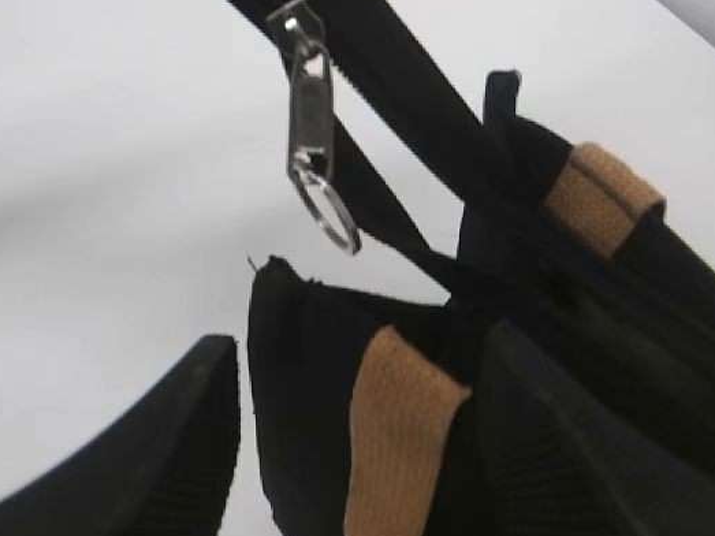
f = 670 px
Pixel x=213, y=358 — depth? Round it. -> 11 cm
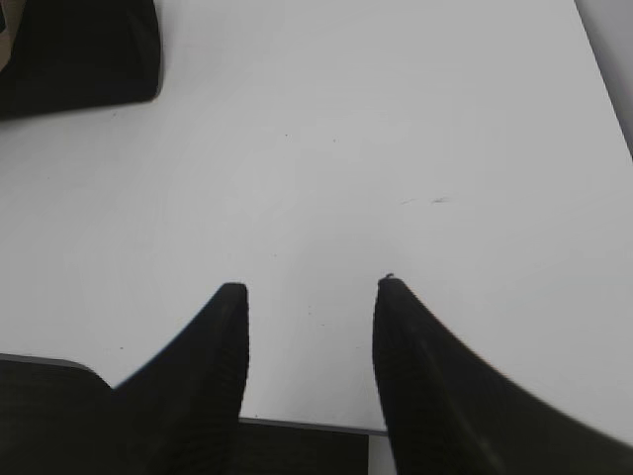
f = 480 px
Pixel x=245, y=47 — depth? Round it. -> 47 cm
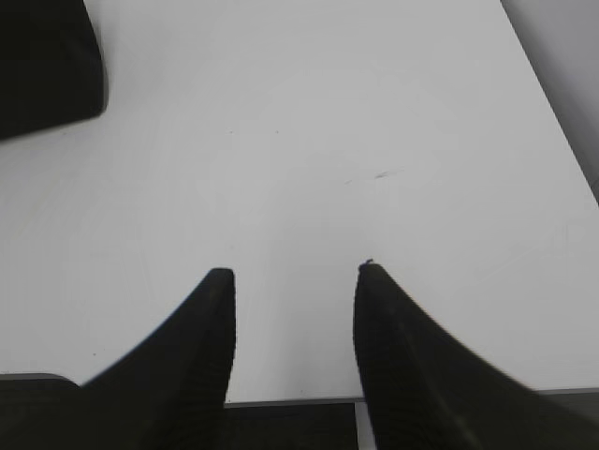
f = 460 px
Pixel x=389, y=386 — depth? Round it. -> 9 cm
